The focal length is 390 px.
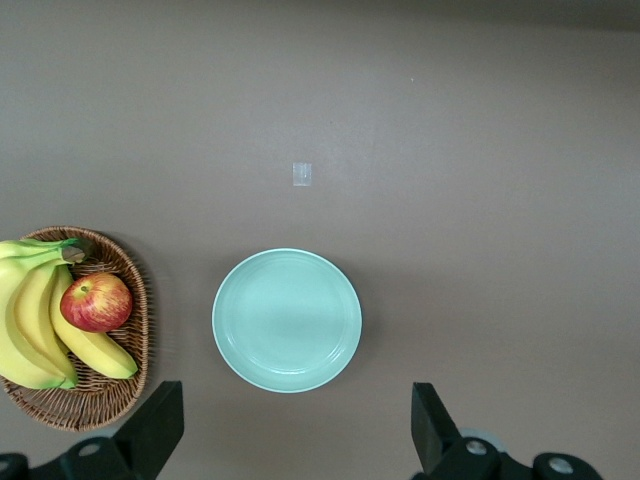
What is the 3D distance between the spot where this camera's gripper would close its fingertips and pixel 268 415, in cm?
43.3

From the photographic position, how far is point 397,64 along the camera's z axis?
0.494m

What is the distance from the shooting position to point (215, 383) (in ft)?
1.798

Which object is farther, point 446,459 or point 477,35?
point 477,35

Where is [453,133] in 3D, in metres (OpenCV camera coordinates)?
(0.169, -0.144, 0.502)

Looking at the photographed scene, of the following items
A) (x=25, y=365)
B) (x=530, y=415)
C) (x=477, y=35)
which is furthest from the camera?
(x=530, y=415)

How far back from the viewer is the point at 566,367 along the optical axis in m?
0.533

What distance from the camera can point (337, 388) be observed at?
54.4 centimetres

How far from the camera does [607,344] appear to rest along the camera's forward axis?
52.8 centimetres

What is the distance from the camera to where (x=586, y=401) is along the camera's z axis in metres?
0.537

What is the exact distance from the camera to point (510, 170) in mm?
505

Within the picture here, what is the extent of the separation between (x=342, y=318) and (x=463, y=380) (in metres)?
0.192

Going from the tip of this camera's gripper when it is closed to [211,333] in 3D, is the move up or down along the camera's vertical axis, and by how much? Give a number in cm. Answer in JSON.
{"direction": "down", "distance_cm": 6.2}

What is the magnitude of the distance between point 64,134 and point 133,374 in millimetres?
336

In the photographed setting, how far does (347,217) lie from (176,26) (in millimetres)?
332

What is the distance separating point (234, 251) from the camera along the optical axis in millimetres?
526

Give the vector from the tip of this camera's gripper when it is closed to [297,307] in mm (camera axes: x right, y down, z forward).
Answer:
(-25, 23, 364)

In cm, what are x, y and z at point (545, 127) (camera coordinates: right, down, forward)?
(28.8, -15.2, 49.8)

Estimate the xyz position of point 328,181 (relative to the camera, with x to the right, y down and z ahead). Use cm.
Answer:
(0.7, -8.3, 51.3)

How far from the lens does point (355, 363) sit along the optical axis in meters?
0.539

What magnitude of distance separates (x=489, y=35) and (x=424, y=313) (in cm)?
36.9

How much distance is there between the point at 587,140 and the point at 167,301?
0.600m

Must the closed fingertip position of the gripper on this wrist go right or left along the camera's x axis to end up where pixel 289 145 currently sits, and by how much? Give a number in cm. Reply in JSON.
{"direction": "left", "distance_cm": 3.4}

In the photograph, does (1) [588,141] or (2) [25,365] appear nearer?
(2) [25,365]

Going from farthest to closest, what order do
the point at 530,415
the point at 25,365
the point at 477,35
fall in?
the point at 530,415 → the point at 477,35 → the point at 25,365

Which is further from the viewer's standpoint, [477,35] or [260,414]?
[260,414]

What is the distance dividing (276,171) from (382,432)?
15.54 inches
